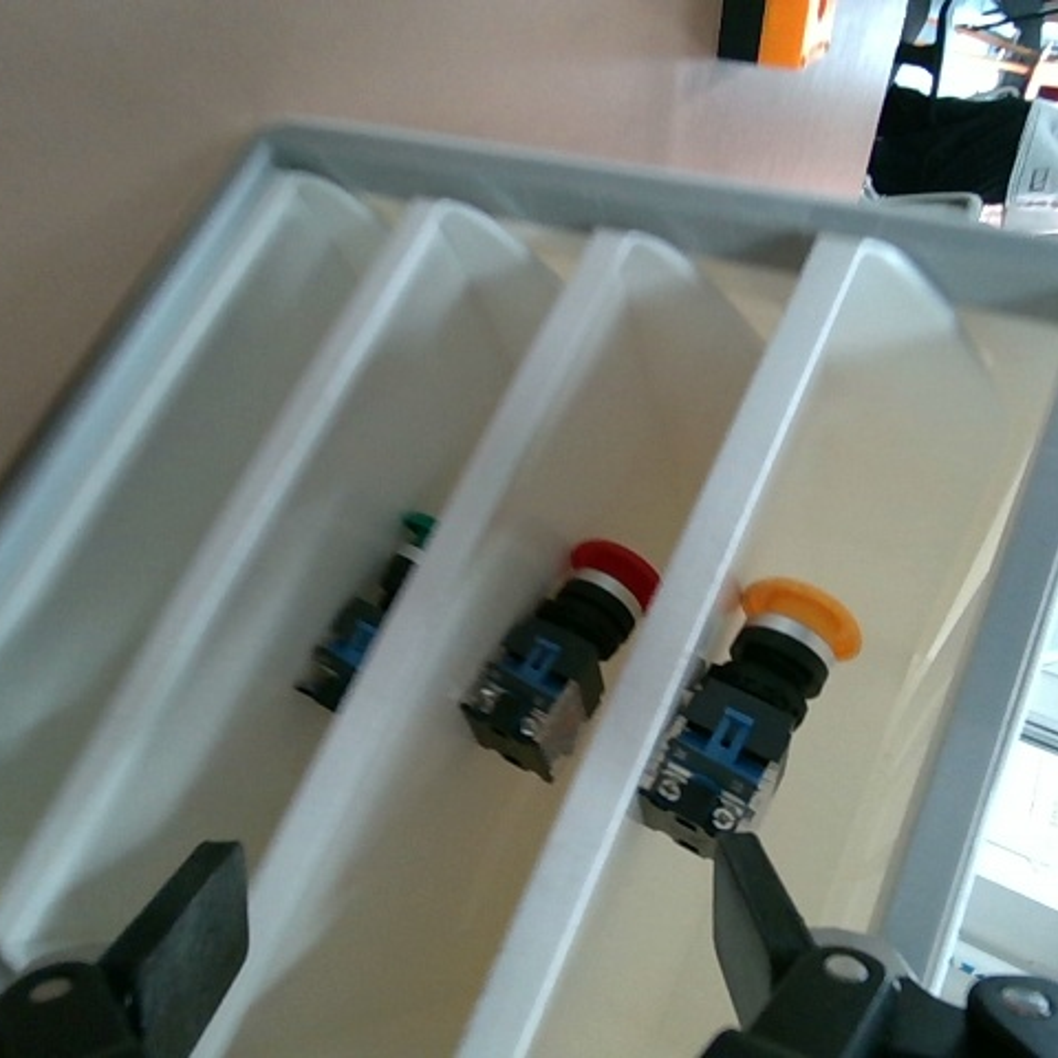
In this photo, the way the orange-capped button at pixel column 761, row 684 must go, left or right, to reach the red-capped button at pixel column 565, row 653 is left.
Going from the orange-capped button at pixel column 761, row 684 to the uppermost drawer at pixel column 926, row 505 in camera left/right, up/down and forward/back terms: 6.3 cm right, 4.6 cm up and 4.8 cm forward.
